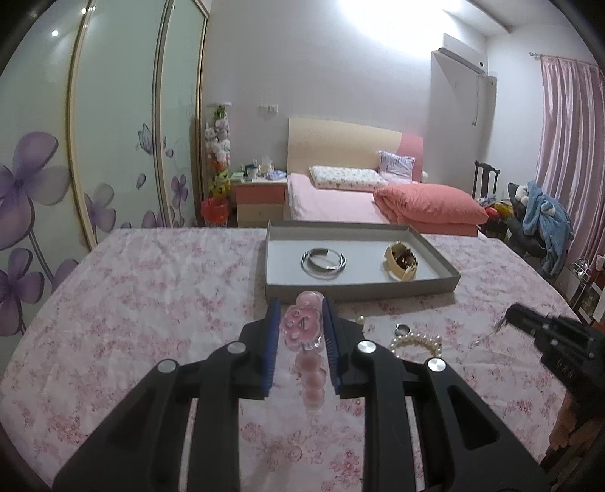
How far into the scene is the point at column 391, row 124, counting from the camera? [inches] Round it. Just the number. 81
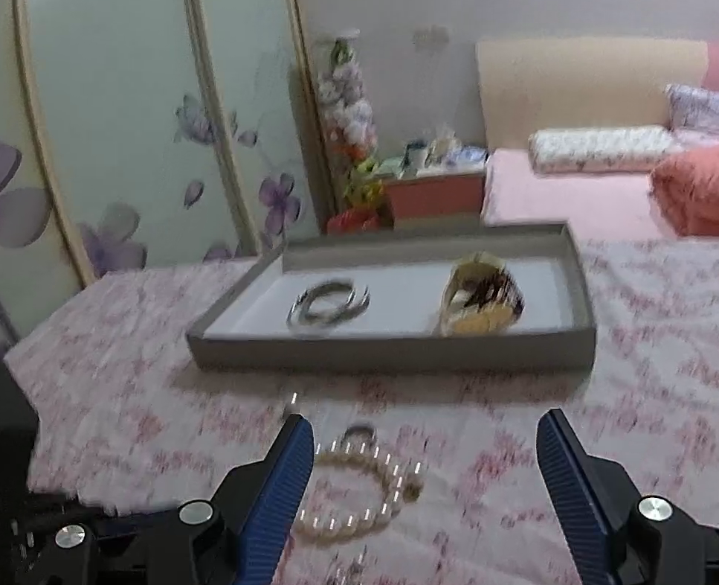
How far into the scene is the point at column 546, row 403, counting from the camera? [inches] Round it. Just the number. 10
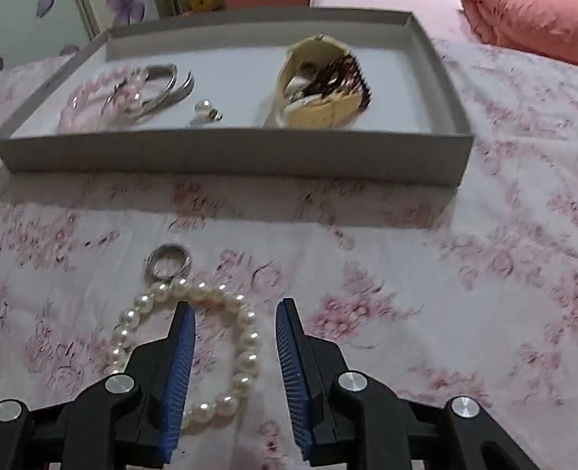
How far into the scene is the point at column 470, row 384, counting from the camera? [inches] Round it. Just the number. 5
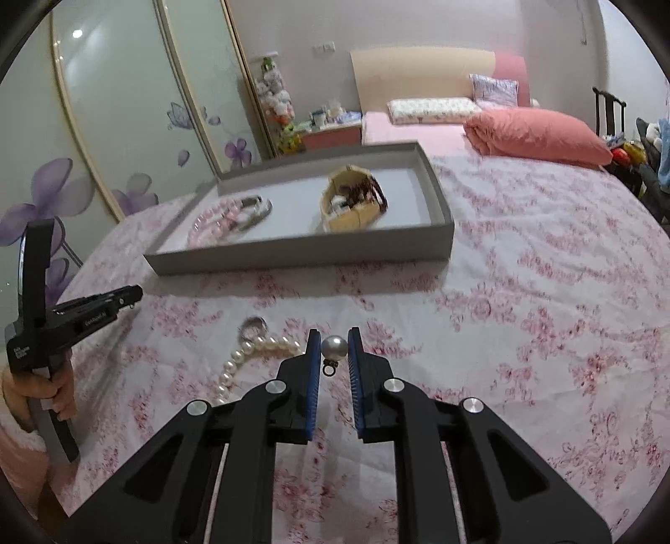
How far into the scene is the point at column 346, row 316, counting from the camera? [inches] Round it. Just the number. 7
